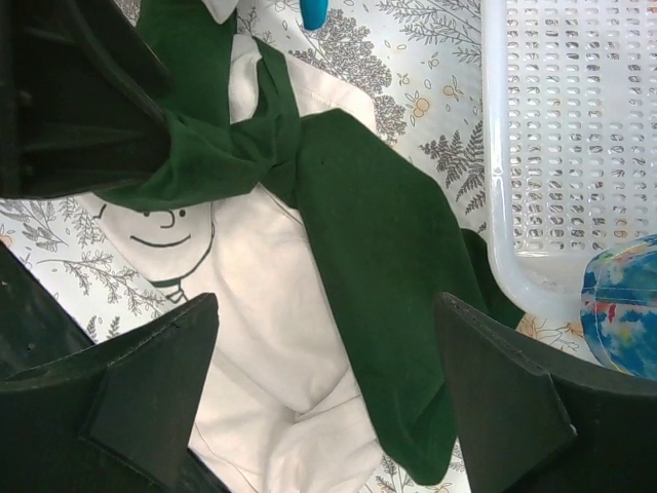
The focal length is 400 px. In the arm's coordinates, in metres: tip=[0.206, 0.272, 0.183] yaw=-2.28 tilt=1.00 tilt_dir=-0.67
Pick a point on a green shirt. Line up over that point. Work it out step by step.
Green shirt: pixel (380, 257)
Where the gripper would land: (338, 301)
Error right in the picture ≈ 0.029 m
Error up in the picture ≈ 0.030 m
Picture right, in the arm's axes = (cos(yaw), sin(yaw)) = (cos(-2.28), sin(-2.28)) = (-0.651, -0.759)
Picture up, in the arm's axes = (-sin(yaw), cos(yaw)) = (0.759, -0.651)
Move = error right × picture right + error up × picture up = 0.029 × (-0.651, -0.759) + 0.030 × (0.759, -0.651) = (0.004, -0.042) m
Target = tip + move = (0.206, 0.272) + (0.004, -0.042) = (0.210, 0.230) m
Distance to move = √(0.004² + (-0.042)²) = 0.042 m
Already lined up (within 0.02 m)? 0.042 ≥ 0.02, so no
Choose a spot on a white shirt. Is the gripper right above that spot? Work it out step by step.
White shirt: pixel (257, 308)
Where the gripper would land: (338, 301)
Error right in the picture ≈ -0.055 m
Error up in the picture ≈ -0.005 m
Picture right, in the arm's axes = (cos(yaw), sin(yaw)) = (cos(-2.28), sin(-2.28)) = (-0.651, -0.759)
Picture up, in the arm's axes = (-sin(yaw), cos(yaw)) = (0.759, -0.651)
Move = error right × picture right + error up × picture up = -0.055 × (-0.651, -0.759) + (-0.005) × (0.759, -0.651) = (0.032, 0.045) m
Target = tip + move = (0.206, 0.272) + (0.032, 0.045) = (0.238, 0.317) m
Distance to move = √(0.032² + 0.045²) = 0.055 m
Lined up (within 0.02 m)? 0.055 ≥ 0.02, so no
